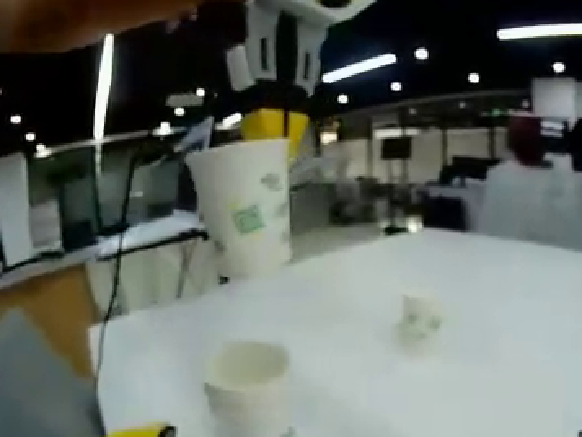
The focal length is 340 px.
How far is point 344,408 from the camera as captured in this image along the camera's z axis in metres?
0.320

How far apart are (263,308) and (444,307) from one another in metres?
0.334

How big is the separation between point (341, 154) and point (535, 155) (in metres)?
3.673

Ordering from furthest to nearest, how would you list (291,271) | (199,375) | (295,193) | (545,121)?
(295,193) → (545,121) → (291,271) → (199,375)

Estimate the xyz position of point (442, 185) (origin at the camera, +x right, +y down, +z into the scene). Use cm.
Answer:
(217.7, -54.4, 470.2)

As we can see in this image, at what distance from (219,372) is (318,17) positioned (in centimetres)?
28.2

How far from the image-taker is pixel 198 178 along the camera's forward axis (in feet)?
0.707

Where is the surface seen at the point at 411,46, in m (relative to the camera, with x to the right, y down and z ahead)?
(1.516, -2.499, 4.242)

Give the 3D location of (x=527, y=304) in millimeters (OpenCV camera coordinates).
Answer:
(421, 144, 500)

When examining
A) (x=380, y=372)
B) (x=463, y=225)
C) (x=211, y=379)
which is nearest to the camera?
(x=211, y=379)

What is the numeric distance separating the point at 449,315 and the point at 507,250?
538mm

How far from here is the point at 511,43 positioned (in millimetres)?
3487

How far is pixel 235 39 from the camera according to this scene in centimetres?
22.7

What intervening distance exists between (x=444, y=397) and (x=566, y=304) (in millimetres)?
377

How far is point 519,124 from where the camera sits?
2.419 meters

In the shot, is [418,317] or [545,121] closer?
[418,317]

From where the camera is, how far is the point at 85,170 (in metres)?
5.355

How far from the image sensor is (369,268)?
2.703 ft

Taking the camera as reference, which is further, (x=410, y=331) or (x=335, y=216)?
(x=335, y=216)

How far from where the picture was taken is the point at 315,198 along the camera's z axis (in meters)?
5.669

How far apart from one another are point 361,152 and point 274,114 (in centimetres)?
572.7

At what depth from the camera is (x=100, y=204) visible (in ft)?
18.158

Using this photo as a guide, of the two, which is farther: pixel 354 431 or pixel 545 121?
pixel 545 121
